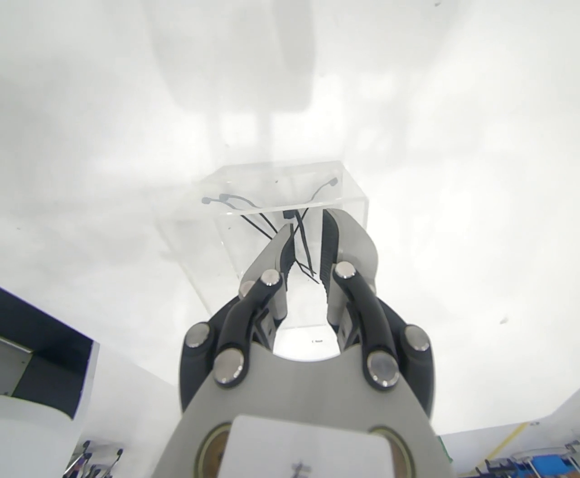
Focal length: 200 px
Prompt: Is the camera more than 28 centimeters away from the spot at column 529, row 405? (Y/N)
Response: Y

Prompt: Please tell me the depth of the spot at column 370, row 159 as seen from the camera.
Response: 0.121 meters

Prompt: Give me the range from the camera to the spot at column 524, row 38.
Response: 0.094 meters

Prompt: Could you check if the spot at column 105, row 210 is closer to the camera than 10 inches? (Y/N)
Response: Y

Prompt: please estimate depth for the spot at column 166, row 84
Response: 0.096 meters

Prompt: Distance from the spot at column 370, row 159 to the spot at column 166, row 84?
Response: 0.112 meters

